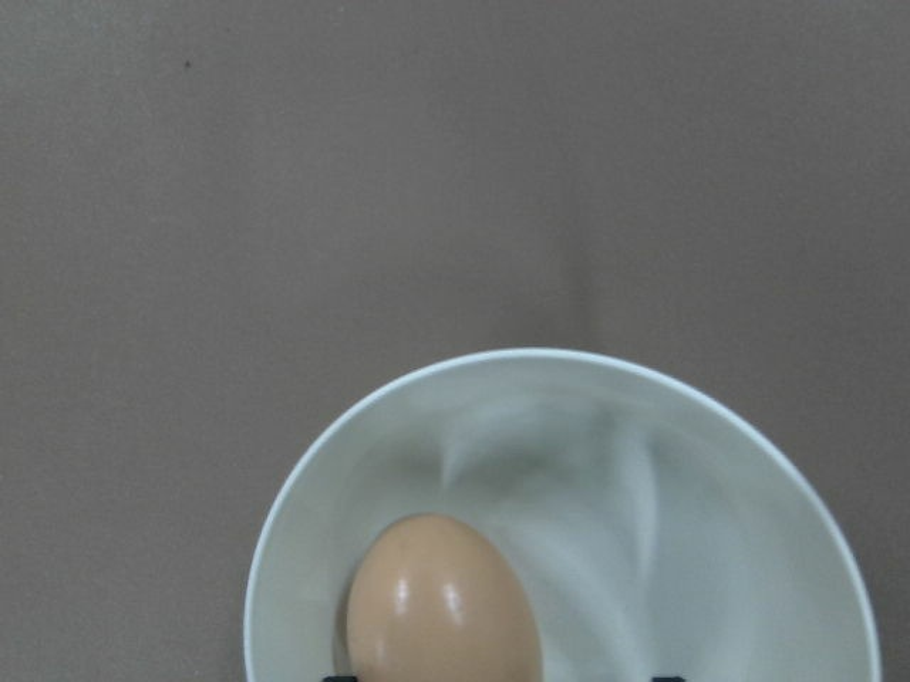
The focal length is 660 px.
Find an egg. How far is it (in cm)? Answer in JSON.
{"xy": [444, 604], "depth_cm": 14.8}
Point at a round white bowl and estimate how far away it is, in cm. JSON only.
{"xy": [569, 358], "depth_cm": 15.5}
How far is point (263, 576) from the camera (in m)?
0.155
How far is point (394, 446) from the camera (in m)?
0.162
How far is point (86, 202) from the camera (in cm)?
19.3
